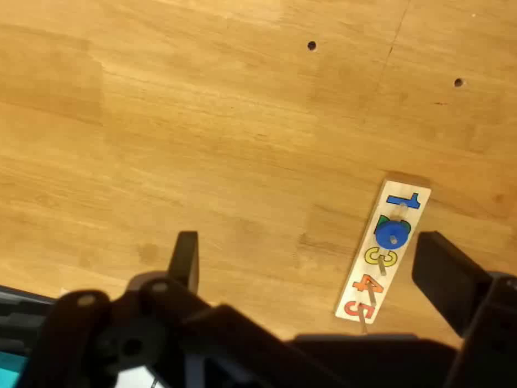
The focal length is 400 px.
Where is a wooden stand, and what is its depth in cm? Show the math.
Pixel: (362, 267)
Opposite edges: (360, 244), (401, 259)
Size in pixels = sqrt((401 - 360)**2 + (259 - 244)**2) = 44 px
Real size ~ 5.7 cm
Depth = focal length * real size / size in pixels = 400 * 5.7 / 44 = 51.8 cm
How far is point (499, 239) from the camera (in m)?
0.494
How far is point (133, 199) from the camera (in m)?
0.546
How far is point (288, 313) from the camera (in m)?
0.592
